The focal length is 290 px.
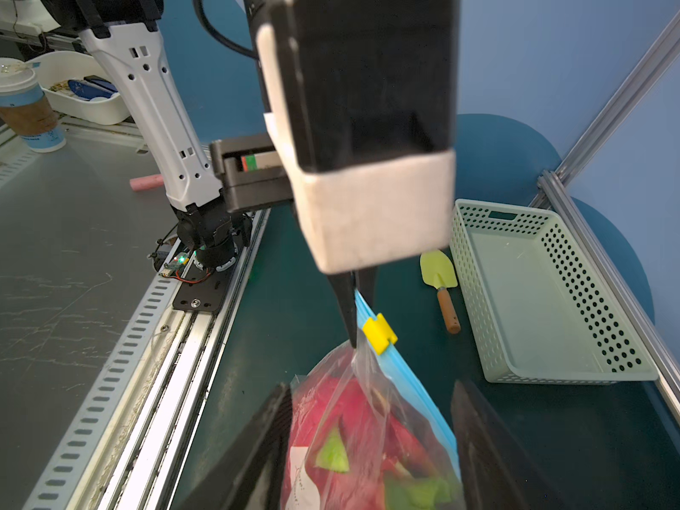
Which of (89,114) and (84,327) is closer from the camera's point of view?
(84,327)

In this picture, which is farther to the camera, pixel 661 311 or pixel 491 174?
pixel 491 174

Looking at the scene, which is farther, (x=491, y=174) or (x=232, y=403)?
(x=491, y=174)

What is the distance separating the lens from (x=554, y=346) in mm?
515

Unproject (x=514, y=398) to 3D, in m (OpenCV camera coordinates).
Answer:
(0.285, 0.218, 0.455)

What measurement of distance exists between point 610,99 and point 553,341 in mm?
525

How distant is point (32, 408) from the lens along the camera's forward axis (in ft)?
1.280

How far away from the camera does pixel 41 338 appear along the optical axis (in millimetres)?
440

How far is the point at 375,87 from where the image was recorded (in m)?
0.050

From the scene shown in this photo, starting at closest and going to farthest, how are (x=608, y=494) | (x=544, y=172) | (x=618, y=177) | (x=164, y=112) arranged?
1. (x=164, y=112)
2. (x=608, y=494)
3. (x=618, y=177)
4. (x=544, y=172)

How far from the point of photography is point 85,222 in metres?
0.567

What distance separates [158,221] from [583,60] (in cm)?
90.6

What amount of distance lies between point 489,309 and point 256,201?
1.489ft

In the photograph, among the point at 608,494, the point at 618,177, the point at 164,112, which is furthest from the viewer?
the point at 618,177

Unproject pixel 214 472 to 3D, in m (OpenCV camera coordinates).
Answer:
(-0.026, 0.043, 0.065)

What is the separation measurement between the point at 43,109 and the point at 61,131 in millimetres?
51

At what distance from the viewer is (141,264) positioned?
1.733ft

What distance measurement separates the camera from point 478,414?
7.5cm

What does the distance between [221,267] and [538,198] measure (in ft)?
2.728

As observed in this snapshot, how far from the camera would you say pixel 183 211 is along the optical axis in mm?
402

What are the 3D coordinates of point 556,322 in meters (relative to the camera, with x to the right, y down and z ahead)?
(0.433, 0.126, 0.546)

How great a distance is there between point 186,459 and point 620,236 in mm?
865

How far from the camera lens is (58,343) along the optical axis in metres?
0.438
